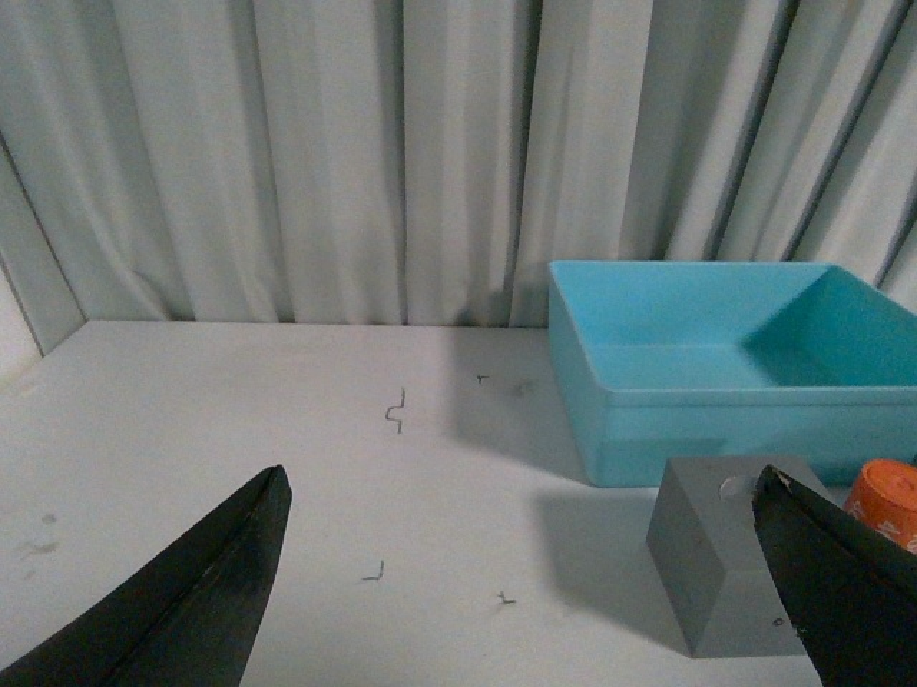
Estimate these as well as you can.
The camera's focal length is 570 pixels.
Compared with the right side of the image, does the left side show less or more of the orange cylinder located at <883, 494>?
less
Is this statement true or false: the gray cube located at <702, 540> is not to the left of the orange cylinder located at <883, 494>?
false
